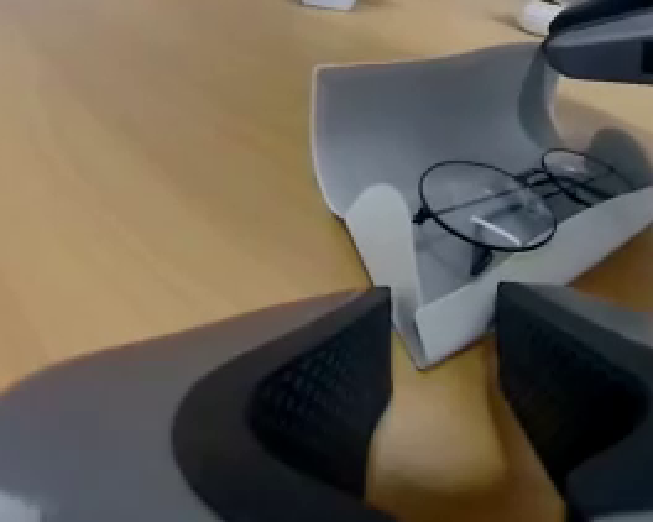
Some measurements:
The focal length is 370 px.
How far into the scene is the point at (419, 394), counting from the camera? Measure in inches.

About 4.5 in

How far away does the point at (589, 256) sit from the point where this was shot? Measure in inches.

About 4.9 in

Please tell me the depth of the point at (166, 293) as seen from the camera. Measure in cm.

About 13.4 cm

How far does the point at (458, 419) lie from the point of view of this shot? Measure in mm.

About 110 mm

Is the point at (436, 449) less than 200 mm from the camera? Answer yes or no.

Yes

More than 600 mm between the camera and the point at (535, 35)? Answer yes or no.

No

